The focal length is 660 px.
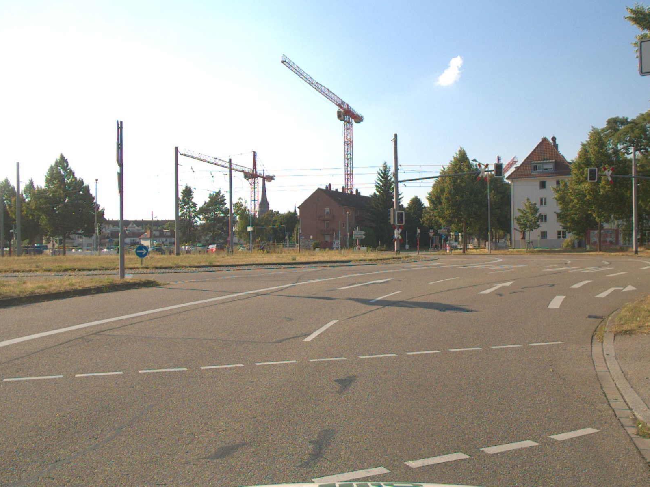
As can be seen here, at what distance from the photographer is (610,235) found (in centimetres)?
7283

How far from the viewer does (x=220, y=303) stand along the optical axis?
52.0 feet

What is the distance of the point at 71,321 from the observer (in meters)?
12.4

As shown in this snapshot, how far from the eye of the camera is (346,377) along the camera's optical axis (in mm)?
7502

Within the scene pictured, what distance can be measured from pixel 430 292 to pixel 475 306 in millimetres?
3717

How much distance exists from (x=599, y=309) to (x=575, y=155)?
2022 inches

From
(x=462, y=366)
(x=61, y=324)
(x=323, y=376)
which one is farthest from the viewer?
(x=61, y=324)

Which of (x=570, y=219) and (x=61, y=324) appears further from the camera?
(x=570, y=219)

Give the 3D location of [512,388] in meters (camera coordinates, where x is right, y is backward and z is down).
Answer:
(1.98, -6.91, 1.46)

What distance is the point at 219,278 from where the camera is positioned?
2456 cm

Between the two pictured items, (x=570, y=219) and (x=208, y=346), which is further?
(x=570, y=219)

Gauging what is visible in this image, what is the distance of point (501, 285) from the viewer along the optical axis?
67.0 ft

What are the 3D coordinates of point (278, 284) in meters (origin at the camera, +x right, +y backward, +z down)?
(-1.56, -21.82, 1.31)

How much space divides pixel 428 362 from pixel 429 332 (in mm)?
2578

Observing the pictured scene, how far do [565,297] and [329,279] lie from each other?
9484 millimetres

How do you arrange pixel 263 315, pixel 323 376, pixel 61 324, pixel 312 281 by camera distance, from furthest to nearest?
pixel 312 281
pixel 263 315
pixel 61 324
pixel 323 376

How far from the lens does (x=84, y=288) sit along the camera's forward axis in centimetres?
1837

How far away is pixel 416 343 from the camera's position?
9.75 metres

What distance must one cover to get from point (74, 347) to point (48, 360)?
44.5 inches

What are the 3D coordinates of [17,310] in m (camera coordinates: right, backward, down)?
(-6.77, -14.57, 1.40)

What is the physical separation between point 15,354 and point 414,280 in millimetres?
15900

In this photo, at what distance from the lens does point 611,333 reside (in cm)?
1046

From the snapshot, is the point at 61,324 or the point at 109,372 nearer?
the point at 109,372
